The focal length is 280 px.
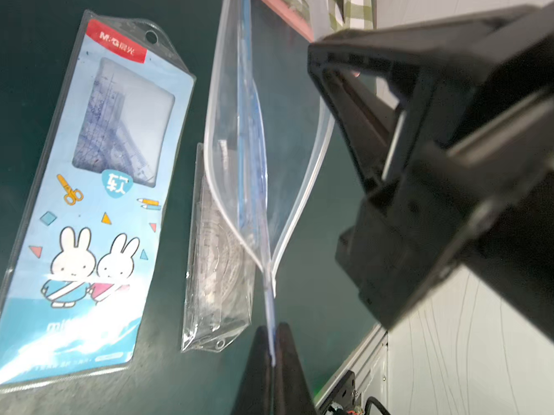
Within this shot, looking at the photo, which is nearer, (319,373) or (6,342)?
(6,342)

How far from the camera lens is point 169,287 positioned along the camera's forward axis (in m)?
0.236

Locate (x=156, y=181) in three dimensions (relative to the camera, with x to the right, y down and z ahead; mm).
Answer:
(-94, -19, 213)

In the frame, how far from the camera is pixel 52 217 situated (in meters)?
0.166

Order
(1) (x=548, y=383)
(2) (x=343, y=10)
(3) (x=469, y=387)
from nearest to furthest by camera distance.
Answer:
(2) (x=343, y=10) < (1) (x=548, y=383) < (3) (x=469, y=387)

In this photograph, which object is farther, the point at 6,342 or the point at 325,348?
the point at 325,348

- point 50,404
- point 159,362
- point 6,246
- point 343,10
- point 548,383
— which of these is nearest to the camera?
point 6,246

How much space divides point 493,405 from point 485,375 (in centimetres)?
5.4

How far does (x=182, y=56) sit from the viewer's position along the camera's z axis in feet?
0.750

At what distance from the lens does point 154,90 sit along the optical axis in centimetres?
20.8

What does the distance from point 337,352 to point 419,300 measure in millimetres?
456

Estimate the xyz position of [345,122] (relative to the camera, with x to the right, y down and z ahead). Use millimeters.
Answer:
(28, -33, 114)

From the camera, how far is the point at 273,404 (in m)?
0.070

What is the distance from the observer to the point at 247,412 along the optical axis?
0.215ft

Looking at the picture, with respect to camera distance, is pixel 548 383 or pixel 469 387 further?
pixel 469 387

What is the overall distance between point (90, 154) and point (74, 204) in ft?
0.103

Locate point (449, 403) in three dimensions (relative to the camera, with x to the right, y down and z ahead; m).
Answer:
(0.369, 0.392, 0.642)

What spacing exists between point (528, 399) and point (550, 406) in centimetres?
2.9

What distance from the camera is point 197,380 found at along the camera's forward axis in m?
0.266

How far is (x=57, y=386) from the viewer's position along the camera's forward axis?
18.0 cm

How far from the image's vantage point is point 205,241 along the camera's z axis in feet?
0.847

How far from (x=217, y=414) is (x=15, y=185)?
0.259m

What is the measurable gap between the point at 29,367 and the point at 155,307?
79 mm
